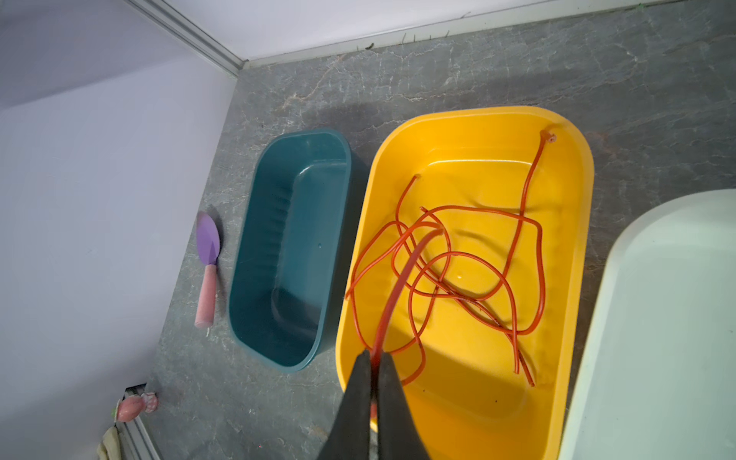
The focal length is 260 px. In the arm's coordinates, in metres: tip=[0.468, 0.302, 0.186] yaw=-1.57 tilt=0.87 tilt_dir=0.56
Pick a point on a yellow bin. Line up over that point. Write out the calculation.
Yellow bin: pixel (481, 416)
Spot straight below the gripper: (467, 320)
Error right in the image ≈ 0.004 m
Error up in the image ≈ -0.070 m
Image right, in the arm's axes = (cos(yaw), sin(yaw)) = (cos(-1.57), sin(-1.57)) = (0.001, -1.000)
Image up, in the arm's axes = (-sin(yaw), cos(yaw)) = (1.000, 0.001)
Move = error right × image right + error up × image up = 0.004 × (0.001, -1.000) + (-0.070) × (1.000, 0.001) = (-0.070, -0.004) m
Target = tip + move = (0.468, 0.302) + (-0.070, -0.004) = (0.398, 0.298) m
Distance to move = √((-0.070)² + (-0.004)²) = 0.070 m
Lined up already (within 0.02 m)? 0.070 ≥ 0.02, so no
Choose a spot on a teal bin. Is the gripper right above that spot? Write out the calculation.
Teal bin: pixel (303, 216)
Spot straight below the gripper: (467, 320)
Error right in the image ≈ -0.218 m
Error up in the image ≈ 0.122 m
Image right, in the arm's axes = (cos(yaw), sin(yaw)) = (cos(-1.57), sin(-1.57)) = (0.001, -1.000)
Image up, in the arm's axes = (-sin(yaw), cos(yaw)) = (1.000, 0.001)
Move = error right × image right + error up × image up = -0.218 × (0.001, -1.000) + 0.122 × (1.000, 0.001) = (0.122, 0.218) m
Target = tip + move = (0.468, 0.302) + (0.122, 0.218) = (0.590, 0.520) m
Distance to move = √(0.122² + 0.218²) = 0.250 m
Lined up (within 0.02 m)? 0.250 ≥ 0.02, so no
